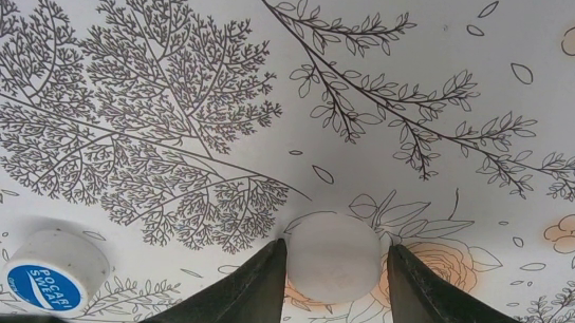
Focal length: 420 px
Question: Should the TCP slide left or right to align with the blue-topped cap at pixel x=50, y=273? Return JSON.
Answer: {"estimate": "left"}

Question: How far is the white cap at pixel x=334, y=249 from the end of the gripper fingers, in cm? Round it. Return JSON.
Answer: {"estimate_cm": 1}

